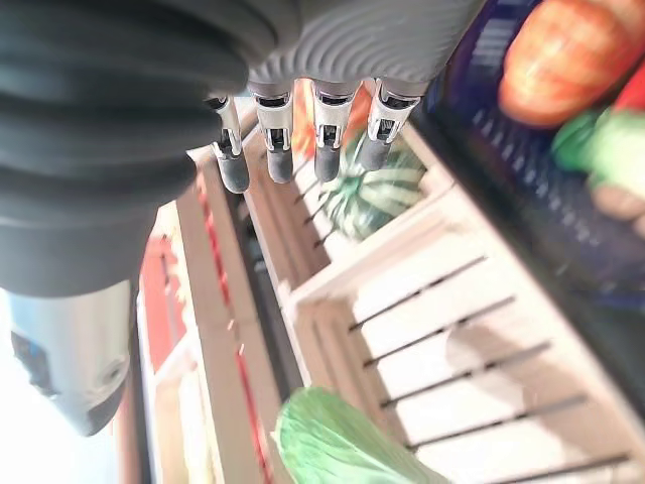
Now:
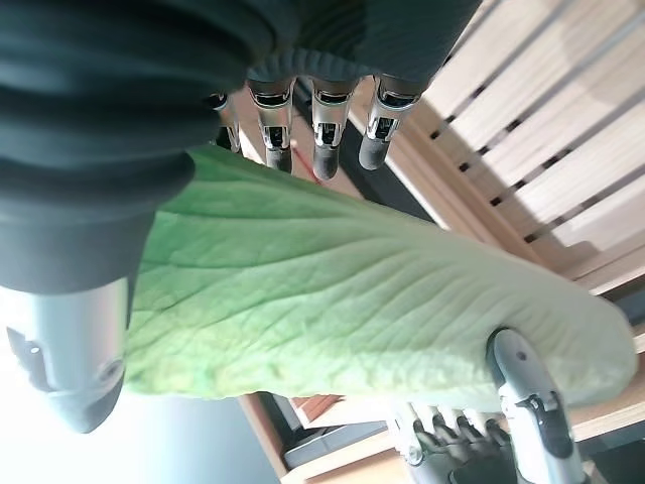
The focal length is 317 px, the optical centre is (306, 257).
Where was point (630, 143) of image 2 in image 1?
[502, 428]
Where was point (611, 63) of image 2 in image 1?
[495, 357]
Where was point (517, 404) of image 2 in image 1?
out of view
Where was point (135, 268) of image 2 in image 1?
on the gripper
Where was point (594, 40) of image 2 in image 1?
[486, 334]
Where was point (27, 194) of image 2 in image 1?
on the gripper
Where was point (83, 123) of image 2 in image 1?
on the gripper
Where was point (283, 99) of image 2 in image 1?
on the gripper
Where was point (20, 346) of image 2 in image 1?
on the gripper
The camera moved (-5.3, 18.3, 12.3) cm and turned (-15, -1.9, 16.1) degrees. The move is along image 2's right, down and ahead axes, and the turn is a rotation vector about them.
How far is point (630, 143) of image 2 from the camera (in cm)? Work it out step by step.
In image 1: (502, 428)
Lens distortion: small
Without the rotation = (502, 428) rotated by (15, 1.9, -16.1) degrees = (528, 279)
Shift in y = 279 - 143 = 136 px
Pixels from centre = 279 - 257 = 22 px
Depth = (focal length * move down - pixels from centre * move ahead) / shift = (317 * 18.3 - 22 * 12.3) / 136 = (5801.1 - 270.6) / 136 = 5530.5 / 136 = 40.7 cm
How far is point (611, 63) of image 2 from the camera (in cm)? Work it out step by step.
In image 1: (495, 357)
Lens distortion: small
Without the rotation = (495, 357) rotated by (15, 1.9, -16.1) degrees = (513, 216)
Shift in y = 216 - 63 = 153 px
Pixels from centre = 216 - 257 = -41 px
Depth = (focal length * move down - pixels from centre * move ahead) / shift = (317 * 18.3 - (-41) * 12.3) / 153 = (5801.1 - (-504.3)) / 153 = 6305.4 / 153 = 41.2 cm
